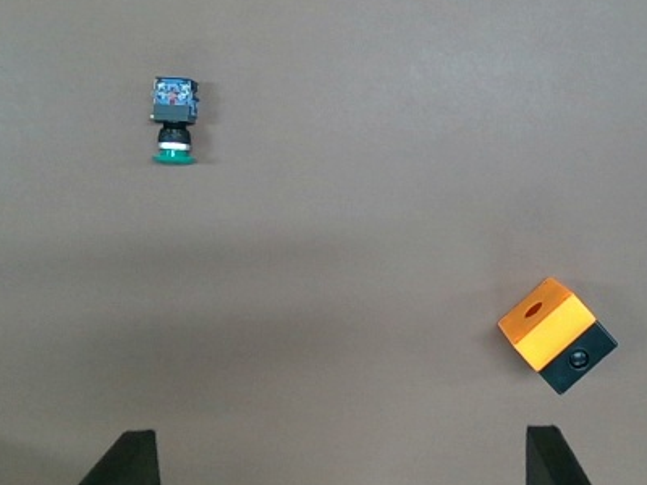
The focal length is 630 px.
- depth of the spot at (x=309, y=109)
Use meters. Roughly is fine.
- 0.60 m.
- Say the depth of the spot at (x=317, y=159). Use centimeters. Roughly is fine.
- 61 cm.
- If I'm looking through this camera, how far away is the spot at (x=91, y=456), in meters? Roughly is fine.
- 0.68 m.
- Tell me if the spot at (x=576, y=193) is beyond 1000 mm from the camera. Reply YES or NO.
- NO.
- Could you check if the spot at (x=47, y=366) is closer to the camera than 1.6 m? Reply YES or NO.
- YES.
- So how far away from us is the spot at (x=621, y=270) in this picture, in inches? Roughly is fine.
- 24 in.
